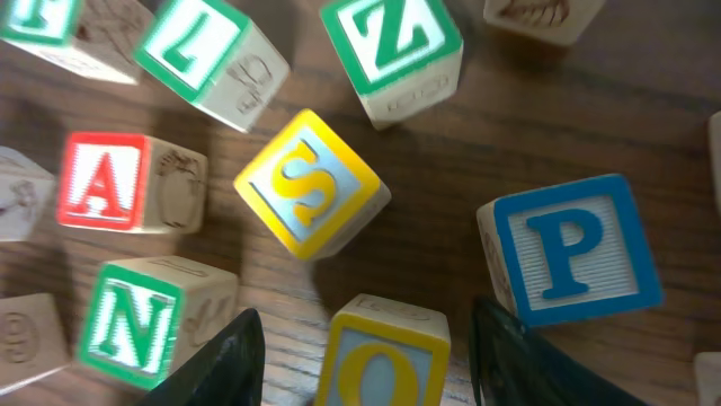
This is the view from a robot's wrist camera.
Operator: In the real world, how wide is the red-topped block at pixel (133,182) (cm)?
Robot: 2.9 cm.
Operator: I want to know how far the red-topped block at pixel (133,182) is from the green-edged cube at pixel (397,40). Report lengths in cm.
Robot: 8.5 cm.
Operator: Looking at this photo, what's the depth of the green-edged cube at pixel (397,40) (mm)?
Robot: 95 mm.
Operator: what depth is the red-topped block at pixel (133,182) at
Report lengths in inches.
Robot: 4.2 in.
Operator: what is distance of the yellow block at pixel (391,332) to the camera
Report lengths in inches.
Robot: 3.4 in.
